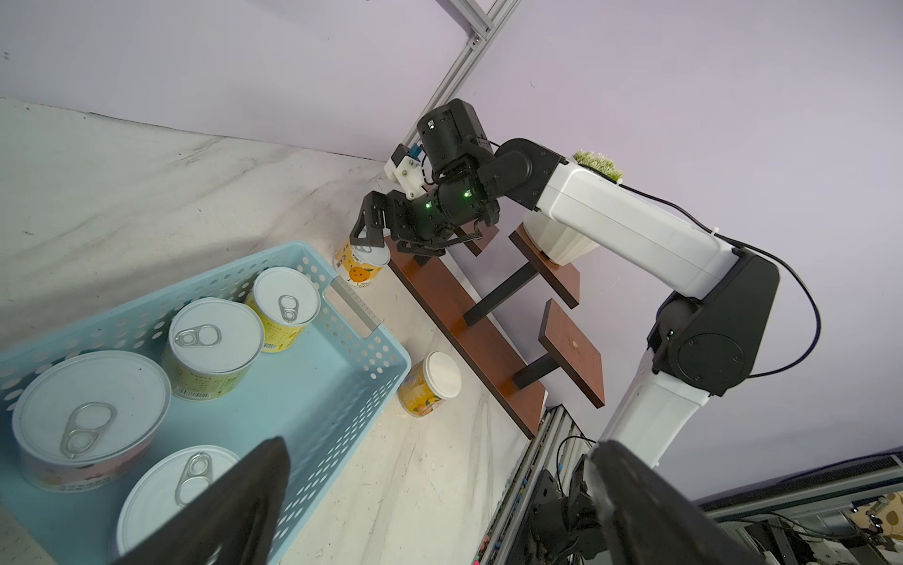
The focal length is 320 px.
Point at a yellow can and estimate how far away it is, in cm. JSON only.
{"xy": [431, 385], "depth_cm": 43.1}
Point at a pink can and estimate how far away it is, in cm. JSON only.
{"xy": [89, 413], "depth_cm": 21.6}
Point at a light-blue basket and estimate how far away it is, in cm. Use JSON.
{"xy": [312, 395], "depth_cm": 38.5}
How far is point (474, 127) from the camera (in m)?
0.368
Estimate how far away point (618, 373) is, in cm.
68.9
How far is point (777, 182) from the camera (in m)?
0.534
